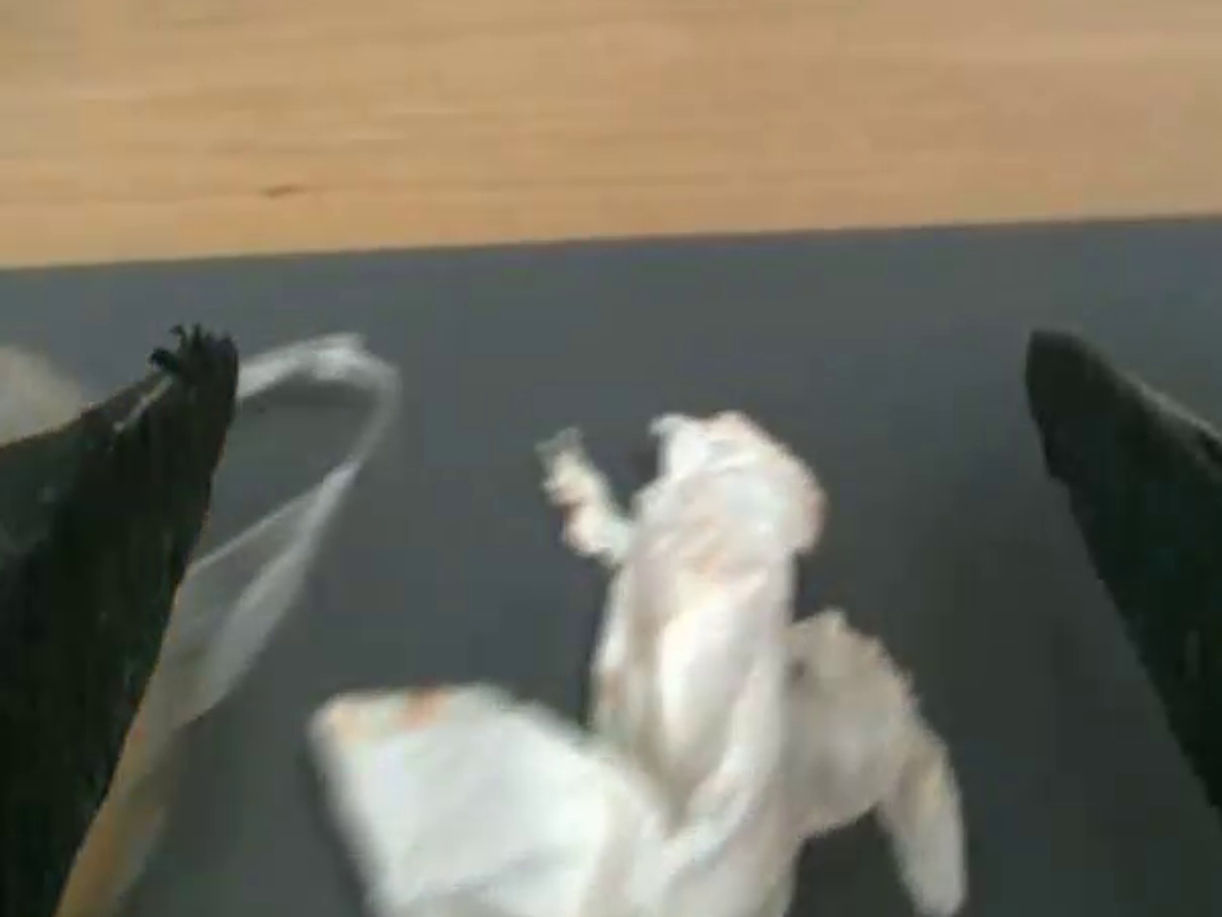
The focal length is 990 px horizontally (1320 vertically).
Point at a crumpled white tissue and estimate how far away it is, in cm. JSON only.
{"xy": [669, 746], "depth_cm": 15.5}
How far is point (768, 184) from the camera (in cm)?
29.4
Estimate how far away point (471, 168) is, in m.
0.296
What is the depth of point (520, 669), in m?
0.190
